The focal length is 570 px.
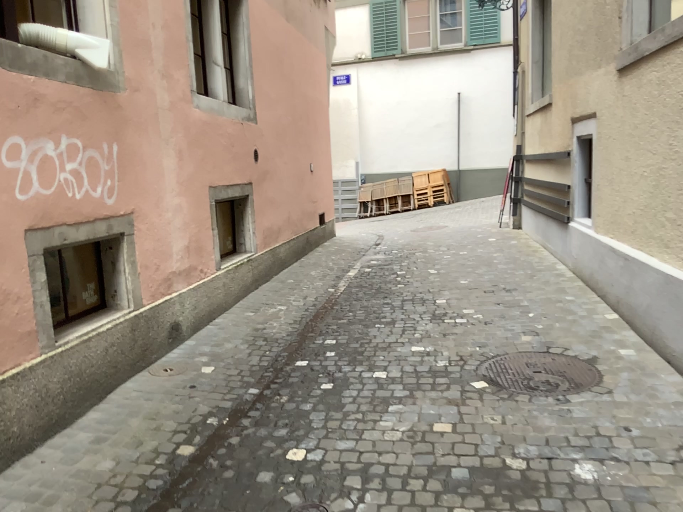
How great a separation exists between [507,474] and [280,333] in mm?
2564

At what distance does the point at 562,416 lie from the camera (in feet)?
9.71

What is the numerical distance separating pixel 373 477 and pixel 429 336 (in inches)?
77.2

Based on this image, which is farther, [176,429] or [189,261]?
[189,261]

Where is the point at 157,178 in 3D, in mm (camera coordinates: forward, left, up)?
(4211, 1329, 578)

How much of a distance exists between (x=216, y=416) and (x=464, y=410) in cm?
141

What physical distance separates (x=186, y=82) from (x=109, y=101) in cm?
137

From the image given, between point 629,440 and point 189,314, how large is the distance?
11.1 ft

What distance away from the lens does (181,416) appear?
3.26 meters

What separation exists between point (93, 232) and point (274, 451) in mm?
1712

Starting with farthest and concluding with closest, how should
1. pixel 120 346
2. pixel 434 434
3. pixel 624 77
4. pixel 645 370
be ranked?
1. pixel 624 77
2. pixel 120 346
3. pixel 645 370
4. pixel 434 434

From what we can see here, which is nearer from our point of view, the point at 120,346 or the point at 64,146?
the point at 64,146

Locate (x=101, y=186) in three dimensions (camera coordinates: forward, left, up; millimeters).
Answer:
(3523, 1461, 434)

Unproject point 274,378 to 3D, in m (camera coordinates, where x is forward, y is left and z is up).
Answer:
(3.78, 0.41, -0.82)

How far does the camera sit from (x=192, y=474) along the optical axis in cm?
267

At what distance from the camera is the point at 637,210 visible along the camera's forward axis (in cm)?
397

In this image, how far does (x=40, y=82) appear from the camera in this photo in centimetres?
303

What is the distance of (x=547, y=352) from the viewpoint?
12.7 feet

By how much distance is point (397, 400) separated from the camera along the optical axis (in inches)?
130

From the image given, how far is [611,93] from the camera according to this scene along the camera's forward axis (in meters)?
4.85

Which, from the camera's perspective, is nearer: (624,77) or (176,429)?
(176,429)

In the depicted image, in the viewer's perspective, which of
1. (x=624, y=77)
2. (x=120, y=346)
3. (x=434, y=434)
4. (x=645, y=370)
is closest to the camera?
(x=434, y=434)

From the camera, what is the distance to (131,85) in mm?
3955
